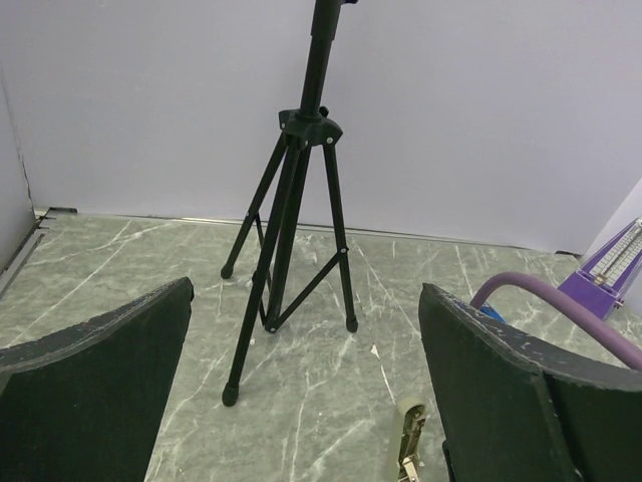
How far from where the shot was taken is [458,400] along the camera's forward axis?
0.10m

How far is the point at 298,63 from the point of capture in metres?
0.62

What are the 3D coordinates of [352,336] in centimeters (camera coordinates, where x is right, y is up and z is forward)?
(4.9, -13.9, 58.4)

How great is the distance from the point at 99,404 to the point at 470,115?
75.6 centimetres

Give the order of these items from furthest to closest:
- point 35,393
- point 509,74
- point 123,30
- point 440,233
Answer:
point 440,233
point 509,74
point 123,30
point 35,393

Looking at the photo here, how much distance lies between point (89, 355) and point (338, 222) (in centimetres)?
39.4

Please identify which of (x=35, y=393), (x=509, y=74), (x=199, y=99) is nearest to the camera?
(x=35, y=393)

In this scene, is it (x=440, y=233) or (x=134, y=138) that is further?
(x=440, y=233)

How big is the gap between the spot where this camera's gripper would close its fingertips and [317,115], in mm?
277

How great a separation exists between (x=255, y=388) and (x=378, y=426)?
0.517ft

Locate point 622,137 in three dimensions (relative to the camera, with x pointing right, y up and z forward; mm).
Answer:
(609, 214, 781)

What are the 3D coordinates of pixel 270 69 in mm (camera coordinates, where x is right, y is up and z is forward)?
(-78, 274, 616)

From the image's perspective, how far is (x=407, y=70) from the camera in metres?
0.65

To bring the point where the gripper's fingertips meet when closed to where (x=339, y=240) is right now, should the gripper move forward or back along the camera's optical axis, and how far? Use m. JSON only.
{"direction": "forward", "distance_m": 0.336}

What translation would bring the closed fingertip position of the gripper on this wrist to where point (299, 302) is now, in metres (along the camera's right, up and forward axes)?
(-0.021, -0.061, 0.375)

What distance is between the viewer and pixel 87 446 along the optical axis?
3.29 inches

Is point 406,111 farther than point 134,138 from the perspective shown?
Yes

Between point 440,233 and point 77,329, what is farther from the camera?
point 440,233

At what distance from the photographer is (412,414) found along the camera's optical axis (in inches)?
14.75

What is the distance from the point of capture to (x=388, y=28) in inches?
23.93

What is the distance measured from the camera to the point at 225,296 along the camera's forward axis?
1.962ft

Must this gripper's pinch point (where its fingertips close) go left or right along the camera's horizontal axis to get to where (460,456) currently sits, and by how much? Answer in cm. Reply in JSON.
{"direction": "right", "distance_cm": 4.4}

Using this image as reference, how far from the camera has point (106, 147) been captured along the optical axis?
2.129ft

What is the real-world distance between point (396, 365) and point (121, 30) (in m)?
0.62

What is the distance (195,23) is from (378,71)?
0.956 feet

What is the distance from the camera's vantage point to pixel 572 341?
26.77 inches

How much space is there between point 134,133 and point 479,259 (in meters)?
0.71
